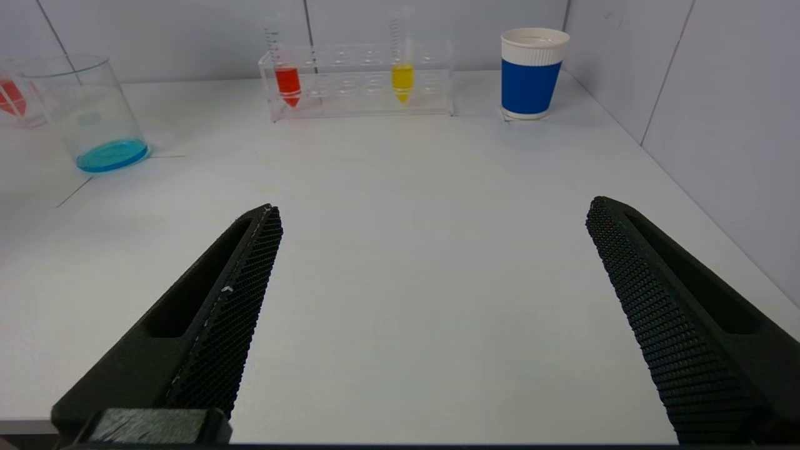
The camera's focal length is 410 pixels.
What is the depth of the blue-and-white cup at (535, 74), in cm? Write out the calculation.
Real size ≈ 10.9 cm
Endpoints: (535, 27), (535, 119)
Size in the image = 119 - 27 = 92 px
Distance = focal length * real size / size in the image = 410 * 10.9 / 92 = 48.6 cm
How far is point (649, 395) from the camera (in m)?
0.22
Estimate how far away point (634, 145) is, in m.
0.44
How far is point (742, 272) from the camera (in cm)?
29.1
